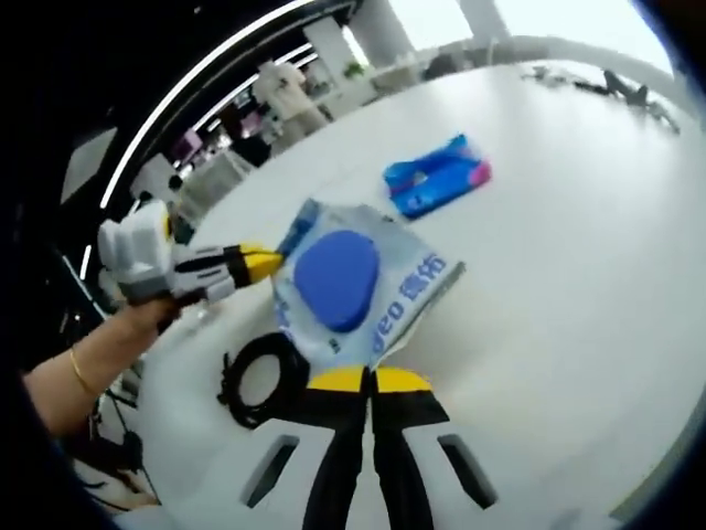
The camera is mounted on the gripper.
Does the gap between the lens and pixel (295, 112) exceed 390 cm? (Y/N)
N
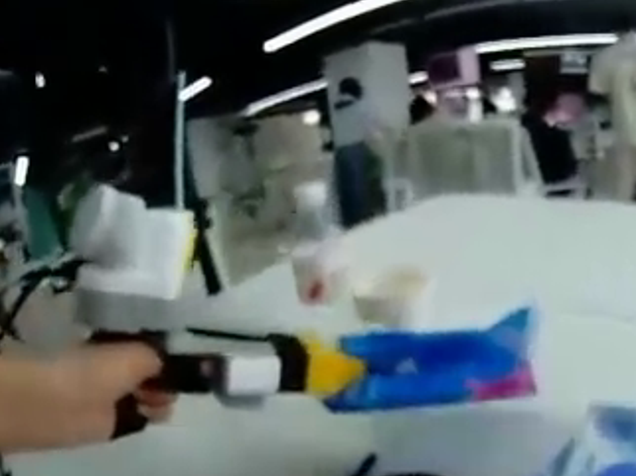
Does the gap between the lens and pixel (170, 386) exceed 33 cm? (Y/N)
N
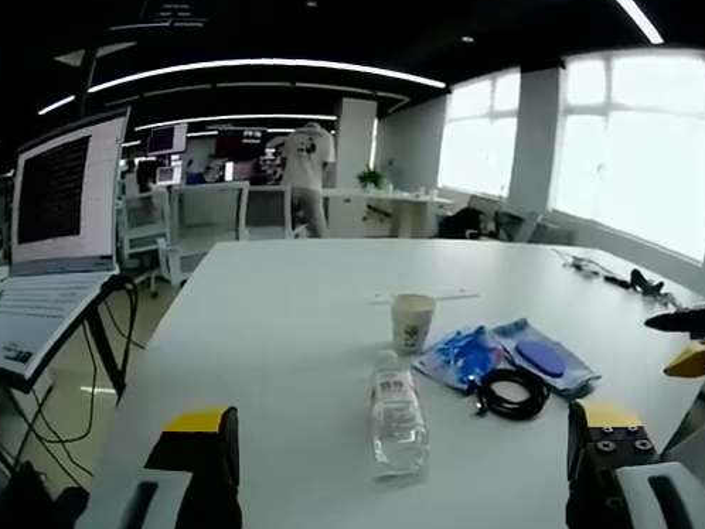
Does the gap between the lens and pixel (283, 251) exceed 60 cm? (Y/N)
Y
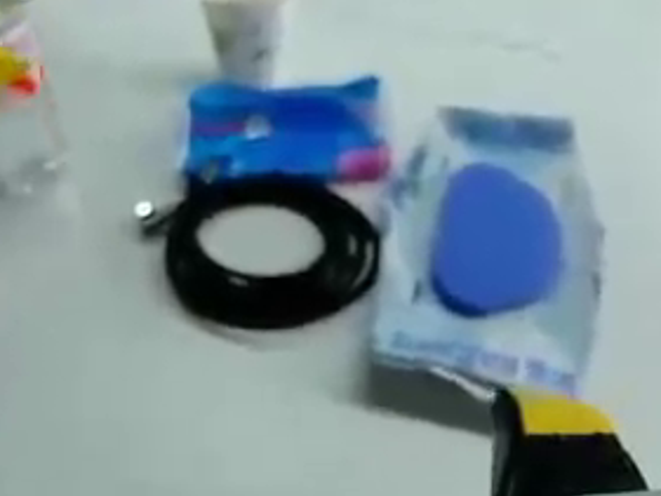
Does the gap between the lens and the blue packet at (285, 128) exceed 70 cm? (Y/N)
N
